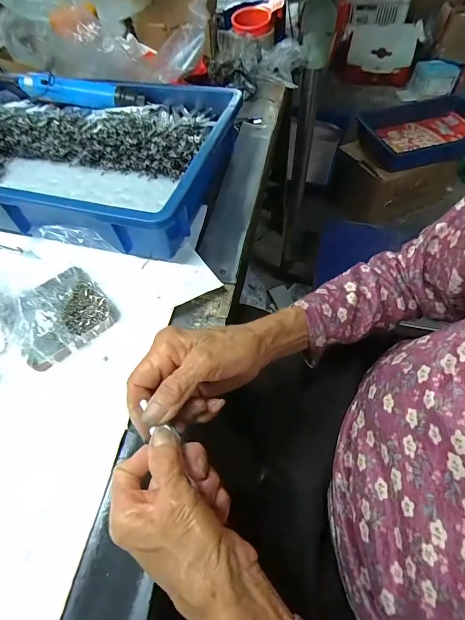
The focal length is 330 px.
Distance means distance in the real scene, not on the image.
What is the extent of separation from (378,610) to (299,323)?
212 millimetres

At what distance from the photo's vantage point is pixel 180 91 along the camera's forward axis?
500mm

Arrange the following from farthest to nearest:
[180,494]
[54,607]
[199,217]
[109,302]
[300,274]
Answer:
[300,274]
[199,217]
[109,302]
[54,607]
[180,494]

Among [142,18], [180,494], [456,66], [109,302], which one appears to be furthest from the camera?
[456,66]

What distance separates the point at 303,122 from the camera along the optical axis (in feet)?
3.620

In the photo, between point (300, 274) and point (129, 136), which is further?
point (300, 274)

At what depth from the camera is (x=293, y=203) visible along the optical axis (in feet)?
4.676

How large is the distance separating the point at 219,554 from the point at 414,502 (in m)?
0.139

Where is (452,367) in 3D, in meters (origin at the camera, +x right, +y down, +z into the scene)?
(0.156, 0.041, 0.237)

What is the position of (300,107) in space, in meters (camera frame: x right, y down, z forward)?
(0.216, -0.639, 1.054)

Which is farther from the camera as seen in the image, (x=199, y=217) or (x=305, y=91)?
(x=305, y=91)

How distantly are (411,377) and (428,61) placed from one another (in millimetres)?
2656

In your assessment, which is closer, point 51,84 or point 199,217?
point 199,217

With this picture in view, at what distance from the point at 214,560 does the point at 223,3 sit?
1392mm

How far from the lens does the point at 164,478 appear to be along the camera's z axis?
0.193m

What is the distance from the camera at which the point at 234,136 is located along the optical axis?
551 millimetres

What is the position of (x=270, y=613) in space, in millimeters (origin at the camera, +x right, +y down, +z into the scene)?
(20, 160, 176)

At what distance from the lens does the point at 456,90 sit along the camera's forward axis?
2055 mm

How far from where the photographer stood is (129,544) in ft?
0.610

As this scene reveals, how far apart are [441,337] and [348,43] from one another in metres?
2.548

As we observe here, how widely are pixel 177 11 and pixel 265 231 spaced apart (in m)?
0.767

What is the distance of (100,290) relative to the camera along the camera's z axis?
37.5cm

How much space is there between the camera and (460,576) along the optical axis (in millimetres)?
192
